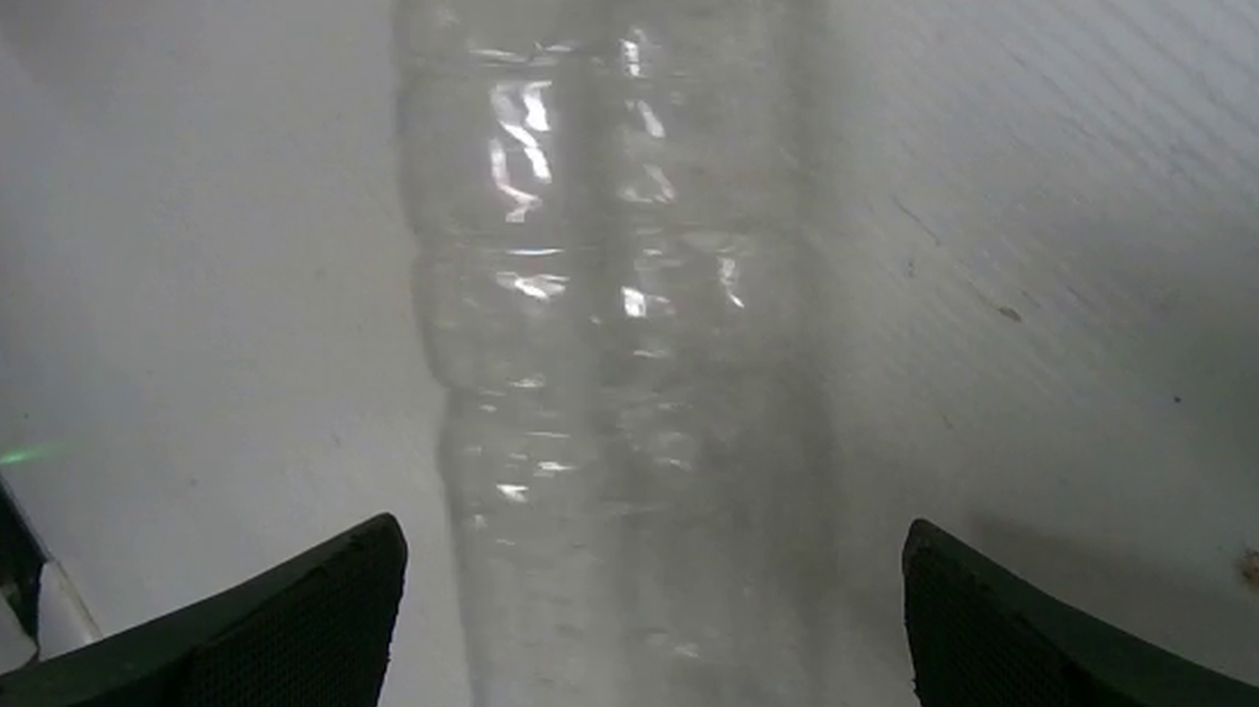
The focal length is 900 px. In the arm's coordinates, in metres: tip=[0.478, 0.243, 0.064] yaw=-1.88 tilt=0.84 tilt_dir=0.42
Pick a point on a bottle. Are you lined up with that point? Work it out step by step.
Bottle: pixel (594, 165)
Going straight down, the gripper lands at: (798, 461)
Error right in the picture ≈ -0.054 m
Error up in the picture ≈ 0.059 m
Picture right, in the arm's axes = (cos(yaw), sin(yaw)) = (cos(-1.88), sin(-1.88)) = (-0.304, -0.953)
Picture up, in the arm's axes = (-sin(yaw), cos(yaw)) = (0.953, -0.304)
Move = error right × picture right + error up × picture up = -0.054 × (-0.304, -0.953) + 0.059 × (0.953, -0.304) = (0.073, 0.034) m
New position = tip + move = (0.478, 0.243) + (0.073, 0.034) = (0.551, 0.277) m
Distance to move = √(0.073² + 0.034²) = 0.081 m
Lined up (within 0.02 m)? 0.081 ≥ 0.02, so no
